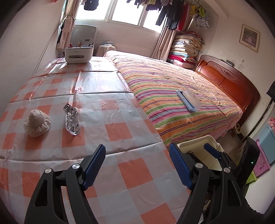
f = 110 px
The range from the camera to the crumpled silver foil blister pack located at x=72, y=120 is 24.2 centimetres.
Of the pair pixel x=121, y=176 and the orange-and-white checked plastic tablecloth located at x=120, y=124, the one farther out is the orange-and-white checked plastic tablecloth located at x=120, y=124.
Relative to the camera, pixel x=120, y=190 sits at a depth of 15.5 centimetres.
The camera depth at pixel x=161, y=54 is 239.8 centimetres.
The estimated depth of pixel x=179, y=63 from the camera is 217.9 centimetres.
Depth-wise, pixel x=139, y=36 exceeds pixel x=129, y=106 by 175.9 centimetres.
The 3D distance between the orange-and-white checked plastic tablecloth located at x=120, y=124 and pixel x=179, y=63 comes to 253.7 centimetres.
In this image, the depth of pixel x=119, y=118 is roughly 29.5 centimetres.
